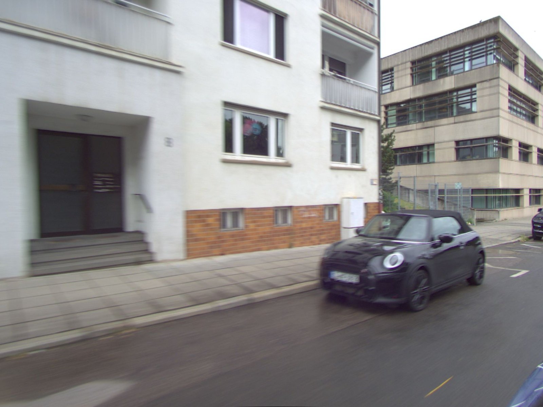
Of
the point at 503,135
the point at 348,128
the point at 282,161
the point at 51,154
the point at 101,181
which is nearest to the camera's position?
the point at 51,154

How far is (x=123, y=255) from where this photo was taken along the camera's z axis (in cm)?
703

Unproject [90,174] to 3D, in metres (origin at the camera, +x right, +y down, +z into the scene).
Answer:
(-4.04, -0.62, 7.62)

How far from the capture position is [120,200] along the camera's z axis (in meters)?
8.04

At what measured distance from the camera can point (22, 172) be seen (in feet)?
21.9

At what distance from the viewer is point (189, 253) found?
770 cm

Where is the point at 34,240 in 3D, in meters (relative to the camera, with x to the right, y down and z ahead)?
(-4.70, 0.70, 6.80)

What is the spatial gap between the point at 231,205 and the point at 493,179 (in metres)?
27.3

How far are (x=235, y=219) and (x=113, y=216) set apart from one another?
3040 millimetres

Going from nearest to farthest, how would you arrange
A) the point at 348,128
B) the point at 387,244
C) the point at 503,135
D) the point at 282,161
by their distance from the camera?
1. the point at 387,244
2. the point at 282,161
3. the point at 348,128
4. the point at 503,135

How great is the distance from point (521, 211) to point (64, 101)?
36185 millimetres

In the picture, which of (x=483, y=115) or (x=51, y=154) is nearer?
(x=51, y=154)

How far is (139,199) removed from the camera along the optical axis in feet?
26.0

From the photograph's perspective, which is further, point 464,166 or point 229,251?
point 464,166

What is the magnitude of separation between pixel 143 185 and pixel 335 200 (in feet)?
19.4

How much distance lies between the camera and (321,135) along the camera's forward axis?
10.4 m

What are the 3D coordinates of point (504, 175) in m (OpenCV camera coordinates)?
(19.08, -2.22, 27.24)

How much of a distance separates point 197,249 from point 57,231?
2.91m

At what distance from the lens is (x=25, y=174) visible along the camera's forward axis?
6.71 metres

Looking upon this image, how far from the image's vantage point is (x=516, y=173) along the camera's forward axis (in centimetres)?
2939

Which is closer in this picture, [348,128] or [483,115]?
[348,128]

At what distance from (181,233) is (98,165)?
95.6 inches

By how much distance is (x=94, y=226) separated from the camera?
7.82m
